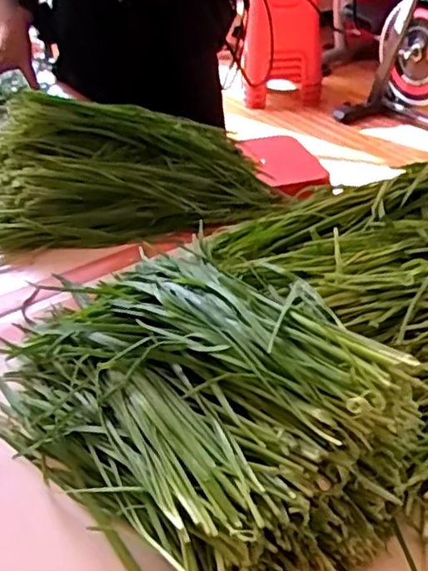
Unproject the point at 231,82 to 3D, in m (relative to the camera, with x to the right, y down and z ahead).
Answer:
(0.073, -0.820, 2.686)

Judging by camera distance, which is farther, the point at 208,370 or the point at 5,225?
the point at 5,225

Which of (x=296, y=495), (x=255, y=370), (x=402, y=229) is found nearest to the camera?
(x=296, y=495)

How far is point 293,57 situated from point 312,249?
2432mm

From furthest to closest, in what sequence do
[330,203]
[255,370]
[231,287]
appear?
[330,203] > [231,287] > [255,370]

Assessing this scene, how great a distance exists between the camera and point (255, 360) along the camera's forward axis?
0.376 m

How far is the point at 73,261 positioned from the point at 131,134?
0.173 m

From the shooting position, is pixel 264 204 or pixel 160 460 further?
pixel 264 204

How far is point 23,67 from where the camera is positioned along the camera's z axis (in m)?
1.075

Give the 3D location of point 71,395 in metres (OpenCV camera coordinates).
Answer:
(-0.105, 0.081, 0.466)

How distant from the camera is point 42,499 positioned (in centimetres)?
42.4

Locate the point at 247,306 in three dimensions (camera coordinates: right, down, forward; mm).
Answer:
(22, 14, 419)

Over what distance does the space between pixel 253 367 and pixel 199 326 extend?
5.8 centimetres

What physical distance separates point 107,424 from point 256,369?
0.119 metres

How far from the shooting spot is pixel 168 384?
41.8 cm

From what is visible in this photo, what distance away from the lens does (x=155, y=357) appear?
42.9 cm

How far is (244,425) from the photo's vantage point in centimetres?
37.4

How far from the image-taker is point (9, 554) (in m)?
0.395

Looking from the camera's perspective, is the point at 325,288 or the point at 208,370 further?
the point at 325,288

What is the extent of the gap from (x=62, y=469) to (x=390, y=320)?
0.260 meters

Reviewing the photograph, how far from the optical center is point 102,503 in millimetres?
416

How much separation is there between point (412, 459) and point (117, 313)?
0.758 feet

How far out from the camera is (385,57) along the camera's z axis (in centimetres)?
273.9
